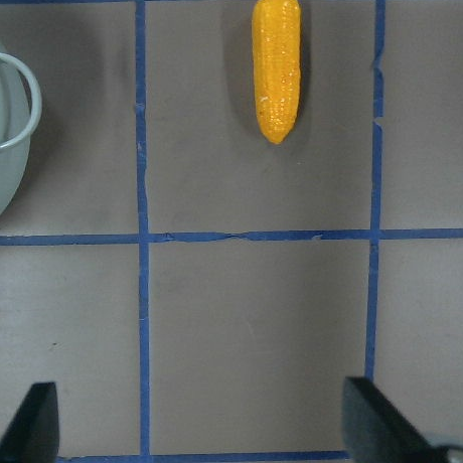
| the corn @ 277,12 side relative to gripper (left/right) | Right |
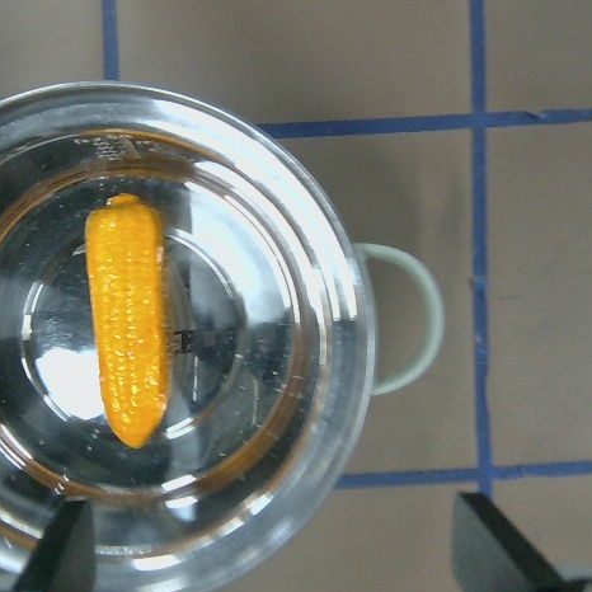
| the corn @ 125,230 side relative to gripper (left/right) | Left |
